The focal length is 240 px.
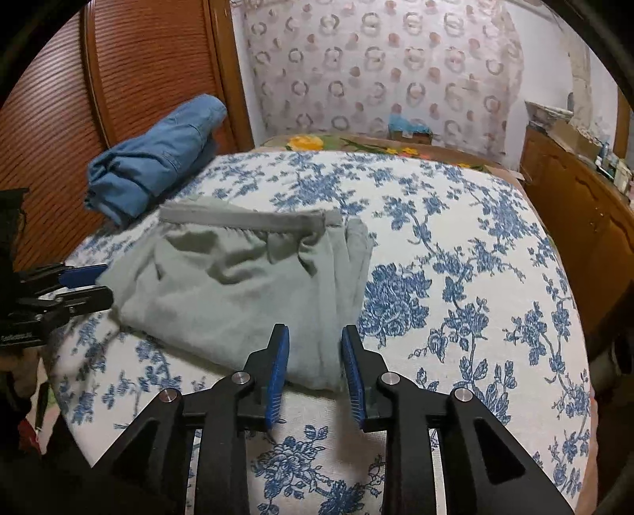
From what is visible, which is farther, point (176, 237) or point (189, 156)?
point (189, 156)

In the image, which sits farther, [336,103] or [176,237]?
[336,103]

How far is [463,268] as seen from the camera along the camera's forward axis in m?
0.173

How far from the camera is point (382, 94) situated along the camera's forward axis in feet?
4.936

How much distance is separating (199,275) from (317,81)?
6.833 ft

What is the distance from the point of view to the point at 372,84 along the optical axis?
1.476 m

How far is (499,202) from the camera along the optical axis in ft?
0.779

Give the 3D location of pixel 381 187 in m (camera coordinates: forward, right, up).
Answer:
(0.273, 0.080, 0.101)

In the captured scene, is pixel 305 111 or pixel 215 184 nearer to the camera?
pixel 215 184

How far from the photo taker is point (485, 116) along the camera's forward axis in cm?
125.9

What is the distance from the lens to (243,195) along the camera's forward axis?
0.298m

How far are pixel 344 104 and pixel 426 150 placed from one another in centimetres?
91.8

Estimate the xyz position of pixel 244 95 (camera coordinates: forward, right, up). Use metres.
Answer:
(1.749, -0.594, 1.570)

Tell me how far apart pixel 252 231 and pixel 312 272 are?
6.4cm

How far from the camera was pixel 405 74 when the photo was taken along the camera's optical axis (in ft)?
4.366

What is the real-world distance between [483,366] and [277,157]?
0.405 meters

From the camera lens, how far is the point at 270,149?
1.184m
